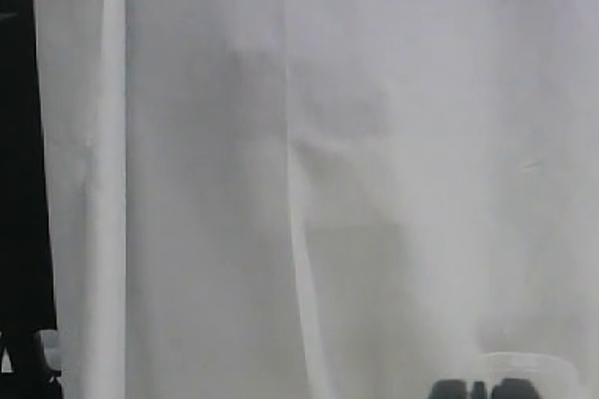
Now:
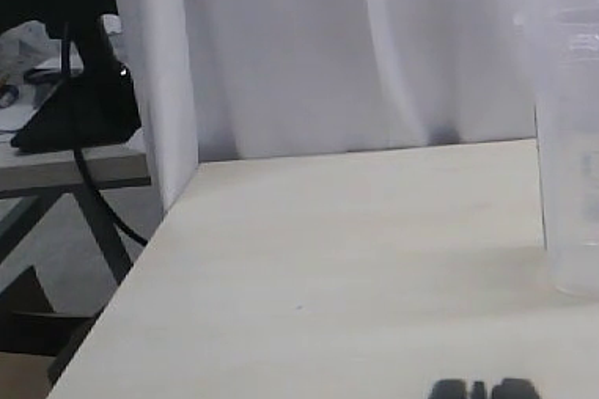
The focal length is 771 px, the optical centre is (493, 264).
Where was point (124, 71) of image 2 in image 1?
[53, 379]
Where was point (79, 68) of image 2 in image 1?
[8, 370]
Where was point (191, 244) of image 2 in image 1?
out of view
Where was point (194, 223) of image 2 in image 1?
out of view
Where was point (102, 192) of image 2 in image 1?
out of view
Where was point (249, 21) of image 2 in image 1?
[186, 348]
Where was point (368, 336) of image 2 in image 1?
out of view
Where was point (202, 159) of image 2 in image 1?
out of view
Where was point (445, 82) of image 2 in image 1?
[373, 394]
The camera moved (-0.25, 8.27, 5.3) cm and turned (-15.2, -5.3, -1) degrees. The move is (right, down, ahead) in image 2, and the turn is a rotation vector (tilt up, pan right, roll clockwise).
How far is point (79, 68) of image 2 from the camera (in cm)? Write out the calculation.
Match in image 1: (8, 370)
Lens distortion: small
Corrected for the turn = (8, 370) rotated by (15.2, 5.3, 1) degrees = (102, 156)
Shift in y = 156 - 68 = 88 px
Pixels from centre = 156 - 264 = -108 px
Depth = (focal length · move down - pixels from centre · move ahead) / shift = (771 · 8.27 - (-108) · 5.3) / 88 = (6376.17 - (-572.4)) / 88 = 6948.57 / 88 = 79.0 cm
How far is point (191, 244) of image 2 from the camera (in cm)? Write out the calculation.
Match in image 1: out of view, so can't triangulate
Estimated depth ≈ 56.2 cm
